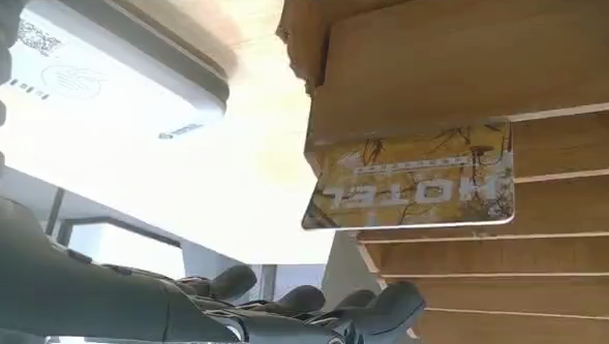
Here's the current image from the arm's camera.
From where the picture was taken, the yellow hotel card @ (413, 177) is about 5 in away.
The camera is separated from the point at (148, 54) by 8 in.
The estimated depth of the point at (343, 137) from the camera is 6 in.
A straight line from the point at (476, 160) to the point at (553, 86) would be 1 in long.
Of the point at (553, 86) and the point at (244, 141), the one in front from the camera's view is the point at (553, 86).
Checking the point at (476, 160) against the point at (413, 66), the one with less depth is the point at (476, 160).
